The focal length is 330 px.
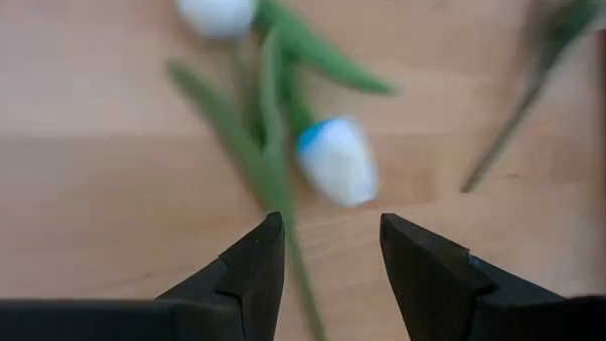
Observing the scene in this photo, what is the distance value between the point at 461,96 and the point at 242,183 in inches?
7.33

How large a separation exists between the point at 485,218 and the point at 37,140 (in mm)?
295

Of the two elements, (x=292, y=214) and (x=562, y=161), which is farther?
(x=562, y=161)

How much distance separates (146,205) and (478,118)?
24.8cm

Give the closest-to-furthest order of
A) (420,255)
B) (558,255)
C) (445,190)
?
1. (420,255)
2. (445,190)
3. (558,255)

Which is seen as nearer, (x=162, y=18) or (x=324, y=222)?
(x=162, y=18)

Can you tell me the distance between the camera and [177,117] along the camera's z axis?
0.509 ft

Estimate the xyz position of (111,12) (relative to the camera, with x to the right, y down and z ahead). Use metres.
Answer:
(-0.085, -0.070, 0.143)

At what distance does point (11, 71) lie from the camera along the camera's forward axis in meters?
0.126

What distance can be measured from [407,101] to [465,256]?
0.171 meters

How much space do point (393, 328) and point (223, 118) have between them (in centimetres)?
17.6

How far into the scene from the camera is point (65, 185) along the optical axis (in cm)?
13.4

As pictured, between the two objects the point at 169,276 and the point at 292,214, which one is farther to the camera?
the point at 292,214

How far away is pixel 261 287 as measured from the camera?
0.073 m

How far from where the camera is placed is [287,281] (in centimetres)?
18.1

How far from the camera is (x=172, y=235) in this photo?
0.153 m

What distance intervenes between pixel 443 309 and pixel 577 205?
37.3cm

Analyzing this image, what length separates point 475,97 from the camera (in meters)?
0.260

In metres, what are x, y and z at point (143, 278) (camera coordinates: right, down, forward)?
(-0.073, 0.050, 0.147)

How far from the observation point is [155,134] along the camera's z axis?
150 mm

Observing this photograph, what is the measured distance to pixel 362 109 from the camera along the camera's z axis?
0.207 m

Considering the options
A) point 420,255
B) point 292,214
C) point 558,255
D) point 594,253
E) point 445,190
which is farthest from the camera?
point 594,253

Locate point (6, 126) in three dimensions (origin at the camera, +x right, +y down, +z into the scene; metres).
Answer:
(-0.116, -0.017, 0.126)
